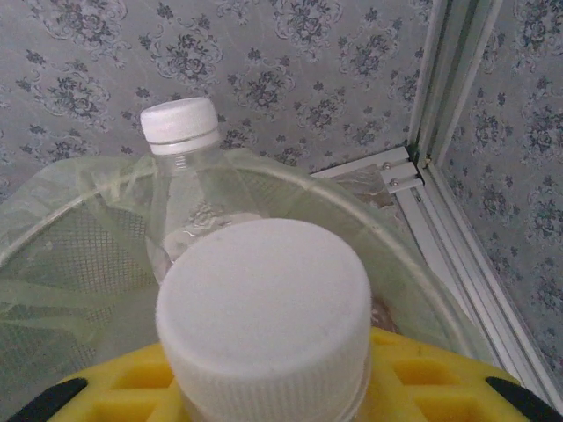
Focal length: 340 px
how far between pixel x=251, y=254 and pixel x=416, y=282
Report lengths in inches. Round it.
4in
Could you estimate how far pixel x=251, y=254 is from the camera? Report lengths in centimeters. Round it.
6cm
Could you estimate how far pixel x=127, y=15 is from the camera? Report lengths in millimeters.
271mm
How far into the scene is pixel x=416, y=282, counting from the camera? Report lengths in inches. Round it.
6in
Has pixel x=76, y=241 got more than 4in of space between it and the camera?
yes
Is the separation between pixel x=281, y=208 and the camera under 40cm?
yes
